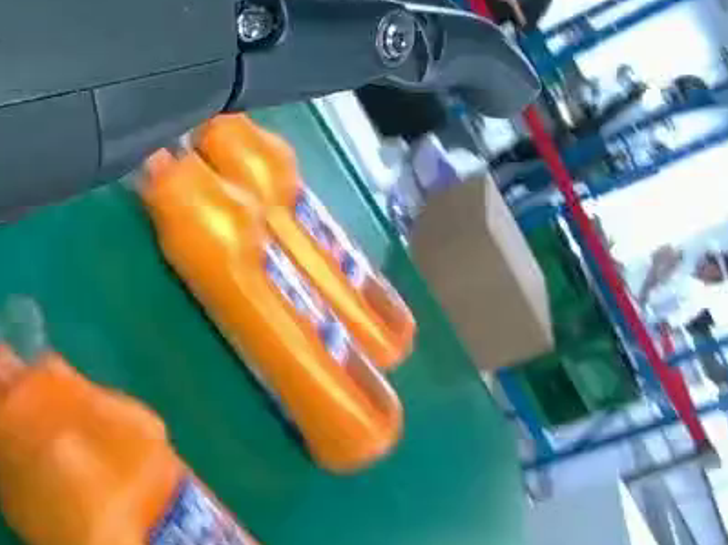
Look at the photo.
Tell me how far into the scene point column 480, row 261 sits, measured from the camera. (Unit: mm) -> 989
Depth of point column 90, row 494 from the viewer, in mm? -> 324
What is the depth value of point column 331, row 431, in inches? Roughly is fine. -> 21
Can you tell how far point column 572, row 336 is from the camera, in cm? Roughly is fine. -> 274
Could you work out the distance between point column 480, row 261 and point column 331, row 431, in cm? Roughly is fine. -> 49
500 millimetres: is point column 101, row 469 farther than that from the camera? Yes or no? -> No
